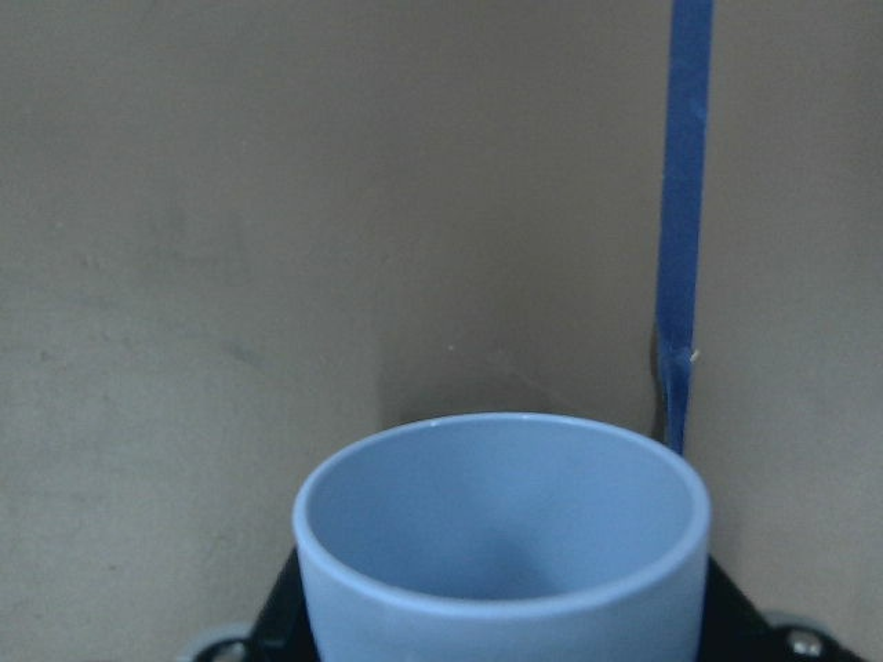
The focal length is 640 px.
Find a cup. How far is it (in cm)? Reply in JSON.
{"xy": [473, 537], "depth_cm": 15.5}
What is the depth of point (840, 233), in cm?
15.9
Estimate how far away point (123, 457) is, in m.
0.163
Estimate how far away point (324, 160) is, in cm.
15.5
